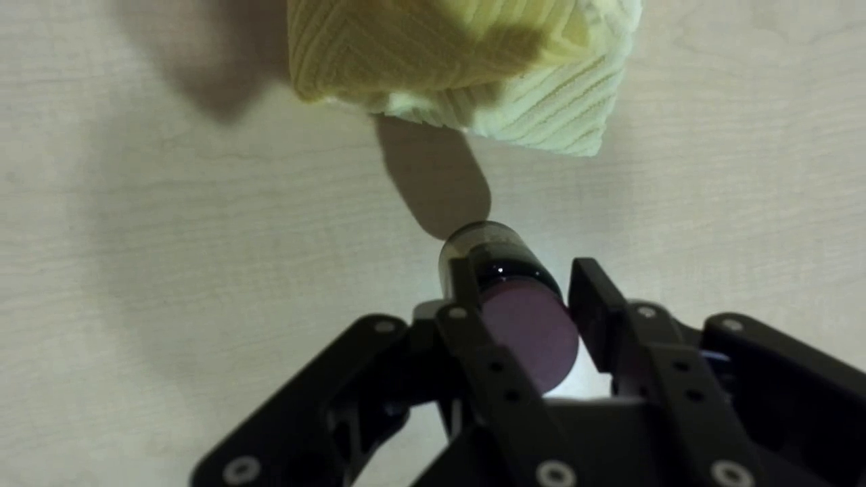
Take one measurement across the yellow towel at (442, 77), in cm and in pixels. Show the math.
True size ≈ 17.2 cm
Opposite edges: (291, 77), (620, 77)
Apparent size = 620 - 291 = 329 px
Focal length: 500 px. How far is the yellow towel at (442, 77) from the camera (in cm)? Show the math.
Distance from the camera = focal length × true size / apparent size = 500 × 17.2 / 329 = 26.1 cm
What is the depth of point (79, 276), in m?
0.300
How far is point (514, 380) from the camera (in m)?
0.093
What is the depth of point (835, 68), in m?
0.294
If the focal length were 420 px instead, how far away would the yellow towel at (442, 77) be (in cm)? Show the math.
Distance from the camera = focal length × true size / apparent size = 420 × 17.2 / 329 = 22.0 cm
